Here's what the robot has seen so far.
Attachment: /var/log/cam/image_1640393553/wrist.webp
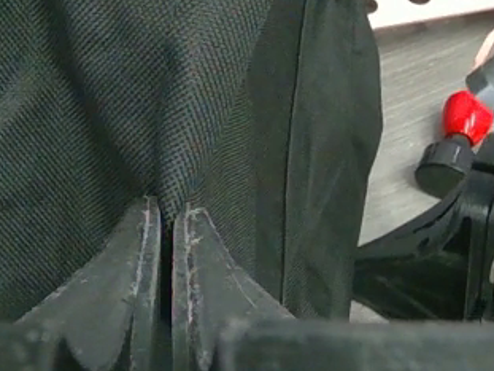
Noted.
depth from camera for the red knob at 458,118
505 mm
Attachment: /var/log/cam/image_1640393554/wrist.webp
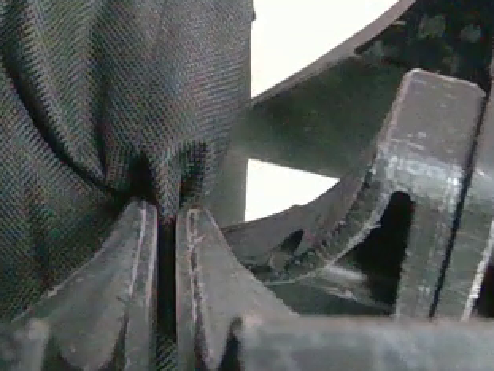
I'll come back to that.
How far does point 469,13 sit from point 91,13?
92 mm
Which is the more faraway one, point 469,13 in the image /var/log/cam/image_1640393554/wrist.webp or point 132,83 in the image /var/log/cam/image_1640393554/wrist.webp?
point 469,13 in the image /var/log/cam/image_1640393554/wrist.webp
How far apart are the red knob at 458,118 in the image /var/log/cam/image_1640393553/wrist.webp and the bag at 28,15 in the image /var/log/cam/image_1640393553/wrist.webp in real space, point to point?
410 mm
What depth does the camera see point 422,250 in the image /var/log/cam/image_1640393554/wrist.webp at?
107 mm
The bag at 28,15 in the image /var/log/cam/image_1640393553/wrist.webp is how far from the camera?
146 mm
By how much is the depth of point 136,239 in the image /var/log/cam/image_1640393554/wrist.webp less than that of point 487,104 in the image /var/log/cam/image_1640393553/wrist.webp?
125 mm
